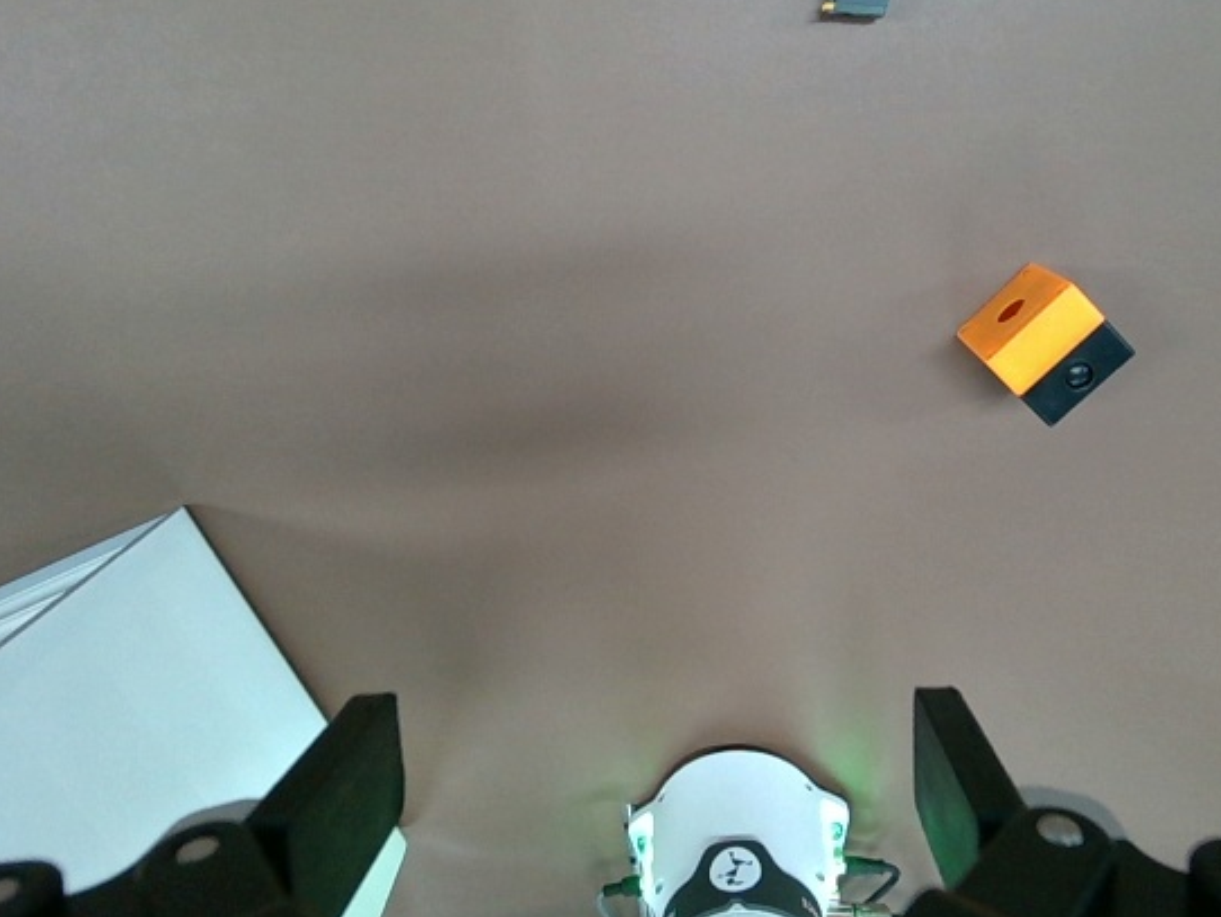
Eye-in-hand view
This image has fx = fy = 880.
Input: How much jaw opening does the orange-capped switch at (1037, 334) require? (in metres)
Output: 0.092 metres
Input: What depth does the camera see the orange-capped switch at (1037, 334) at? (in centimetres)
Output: 54.4 centimetres
